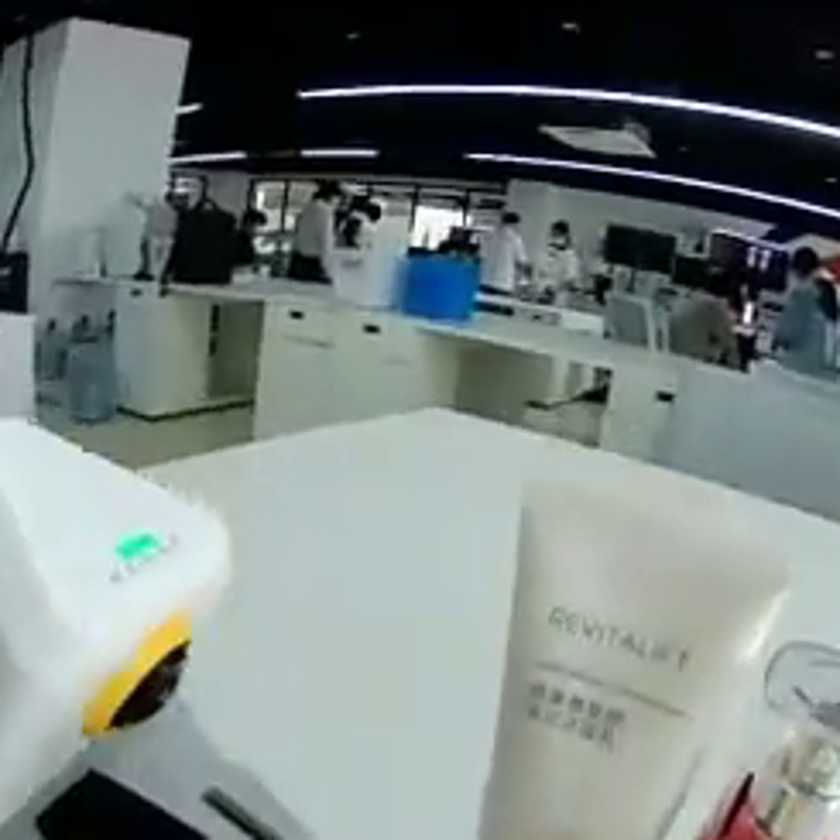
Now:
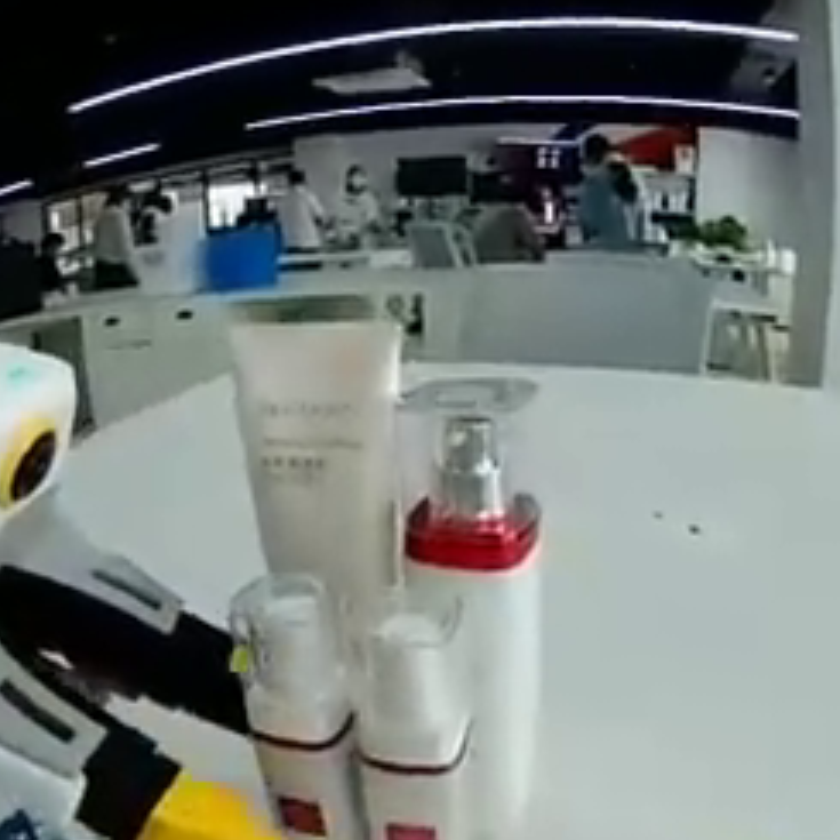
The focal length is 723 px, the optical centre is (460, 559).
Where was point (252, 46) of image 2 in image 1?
[489, 76]
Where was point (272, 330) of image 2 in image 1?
[601, 514]
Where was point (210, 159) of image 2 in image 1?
[425, 178]
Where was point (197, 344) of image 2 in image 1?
[377, 362]
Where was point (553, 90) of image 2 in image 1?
[772, 190]
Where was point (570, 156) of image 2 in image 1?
[778, 260]
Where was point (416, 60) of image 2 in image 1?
[645, 128]
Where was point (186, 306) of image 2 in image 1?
[374, 321]
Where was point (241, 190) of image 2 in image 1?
[449, 216]
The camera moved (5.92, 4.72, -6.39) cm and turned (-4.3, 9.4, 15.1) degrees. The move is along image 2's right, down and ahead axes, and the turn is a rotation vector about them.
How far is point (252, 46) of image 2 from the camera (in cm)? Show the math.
In image 1: (489, 76)
Lens distortion: too large to triangulate
Estimated depth ~ 383.1 cm
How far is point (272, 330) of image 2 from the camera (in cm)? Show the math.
In image 1: (601, 514)
Lens distortion: too large to triangulate
Estimated depth ~ 21.3 cm
